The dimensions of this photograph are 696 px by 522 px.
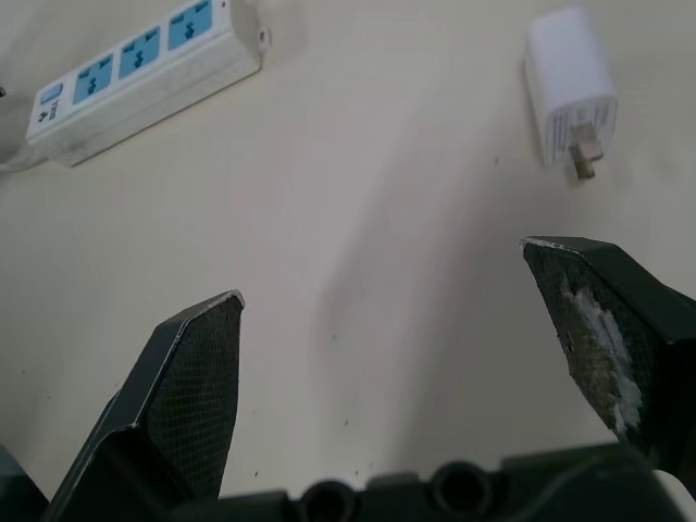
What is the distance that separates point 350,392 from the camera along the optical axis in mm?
171

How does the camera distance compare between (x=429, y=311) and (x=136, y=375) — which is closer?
(x=136, y=375)

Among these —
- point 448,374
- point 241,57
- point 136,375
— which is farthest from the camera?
point 241,57

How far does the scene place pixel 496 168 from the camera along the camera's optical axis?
0.179 metres

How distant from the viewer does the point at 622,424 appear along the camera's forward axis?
69 millimetres

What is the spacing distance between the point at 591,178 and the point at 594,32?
58mm

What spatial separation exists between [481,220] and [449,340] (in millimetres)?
51

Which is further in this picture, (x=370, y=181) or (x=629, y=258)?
(x=370, y=181)

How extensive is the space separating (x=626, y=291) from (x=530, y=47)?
15.0 centimetres

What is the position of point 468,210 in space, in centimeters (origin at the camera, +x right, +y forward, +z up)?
(5.2, 17.9, 2.1)

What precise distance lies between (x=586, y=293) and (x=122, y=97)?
27.8cm

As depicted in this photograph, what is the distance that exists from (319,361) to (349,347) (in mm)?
14

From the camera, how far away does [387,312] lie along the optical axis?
177 millimetres

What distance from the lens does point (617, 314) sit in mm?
67

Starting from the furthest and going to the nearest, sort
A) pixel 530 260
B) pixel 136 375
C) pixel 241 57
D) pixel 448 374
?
pixel 241 57 > pixel 448 374 > pixel 530 260 > pixel 136 375

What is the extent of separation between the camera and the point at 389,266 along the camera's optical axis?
184 millimetres

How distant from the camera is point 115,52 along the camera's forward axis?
0.273 m

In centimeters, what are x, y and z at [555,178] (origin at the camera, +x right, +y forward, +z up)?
(8.4, 16.9, 3.2)

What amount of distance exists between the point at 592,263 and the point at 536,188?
0.352 feet

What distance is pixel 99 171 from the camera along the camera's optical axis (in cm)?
28.8

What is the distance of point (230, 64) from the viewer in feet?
0.837

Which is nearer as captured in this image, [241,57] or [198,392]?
[198,392]

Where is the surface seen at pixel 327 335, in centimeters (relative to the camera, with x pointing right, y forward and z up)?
(-0.6, 18.3, -3.2)
